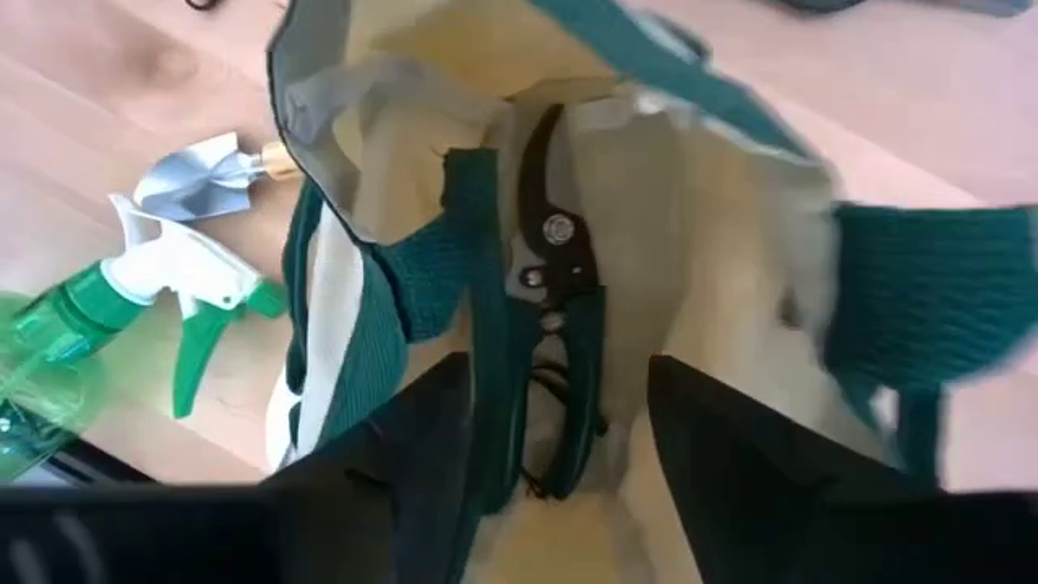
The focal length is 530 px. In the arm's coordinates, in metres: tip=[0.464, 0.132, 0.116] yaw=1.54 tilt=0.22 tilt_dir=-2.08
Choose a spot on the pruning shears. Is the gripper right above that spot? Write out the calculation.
Pruning shears: pixel (552, 278)
Where the gripper would land: (598, 260)
Offset right in the picture ≈ -0.019 m
Offset up in the picture ≈ -0.008 m
Picture right, in the arm's axes = (cos(yaw), sin(yaw)) = (cos(1.54), sin(1.54)) = (0.031, 1.000)
Picture up, in the arm's axes = (-sin(yaw), cos(yaw)) = (-1.000, 0.031)
Move = offset right · picture right + offset up · picture up = -0.019 · (0.031, 1.000) + (-0.008) · (-1.000, 0.031) = (0.007, -0.019) m
New position = tip + move = (0.464, 0.132) + (0.007, -0.019) = (0.471, 0.113) m
Length of the move = √(0.007² + (-0.019)²) = 0.02025 m
Lined up (within 0.02 m)? 0.02025 ≥ 0.02, so no
